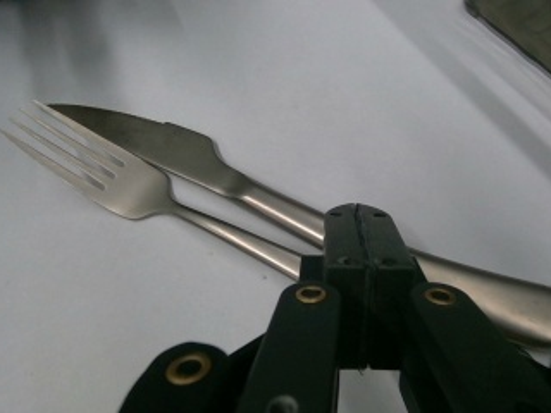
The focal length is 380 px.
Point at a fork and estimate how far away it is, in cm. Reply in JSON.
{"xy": [111, 176], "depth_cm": 15.1}
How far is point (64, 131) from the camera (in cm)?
17.0
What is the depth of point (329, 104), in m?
0.154
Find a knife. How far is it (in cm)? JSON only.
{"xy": [532, 310], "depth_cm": 10.1}
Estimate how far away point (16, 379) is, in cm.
11.9
